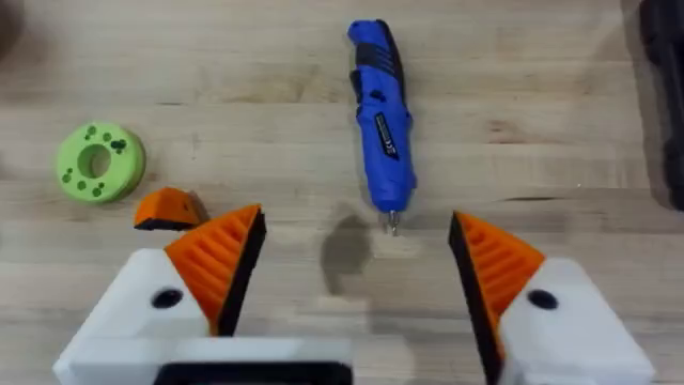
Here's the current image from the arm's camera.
### Compute the depth of the loose orange wedge near [169, 210] in camera coordinates. Tell me briefly.
Close to 36.8cm.

### If I'm looking through this camera, how far away is the disc near [98, 162]? Tell me briefly.
It's about 44.1cm away.

### What's the camera's distance to the screwdriver near [382, 135]? Tell me briefly.
Estimated at 38.3cm.

